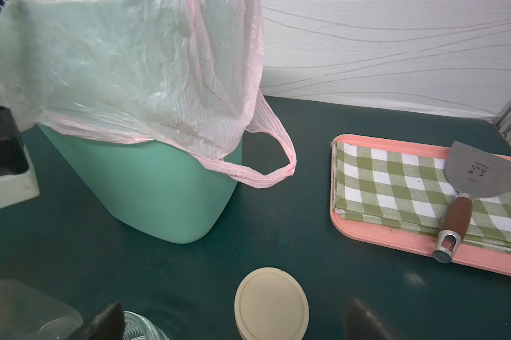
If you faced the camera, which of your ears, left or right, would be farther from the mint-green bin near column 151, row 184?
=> left
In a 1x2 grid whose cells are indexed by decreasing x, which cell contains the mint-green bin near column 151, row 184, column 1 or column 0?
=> column 1
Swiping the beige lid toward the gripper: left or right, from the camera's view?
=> left
